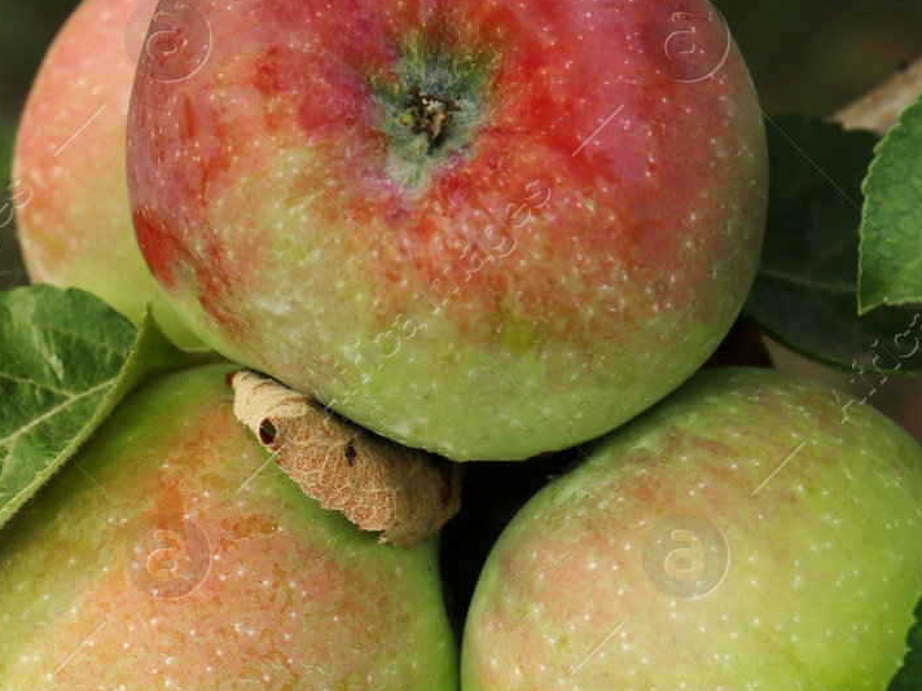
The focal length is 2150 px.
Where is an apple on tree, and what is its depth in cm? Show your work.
Location: (444, 153)
Opposite edges: (158, 16), (743, 295)
Apparent size = √((743 − 158)² + (295 − 16)²) = 648 px
Real size ≈ 7.3 cm
Depth = focal length × real size ÷ apparent size = 2150 × 7.3 ÷ 648 = 24.2 cm
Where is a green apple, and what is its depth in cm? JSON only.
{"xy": [202, 677], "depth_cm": 24.9}
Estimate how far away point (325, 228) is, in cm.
23.8
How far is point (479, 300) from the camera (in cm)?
23.7
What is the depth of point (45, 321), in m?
0.276
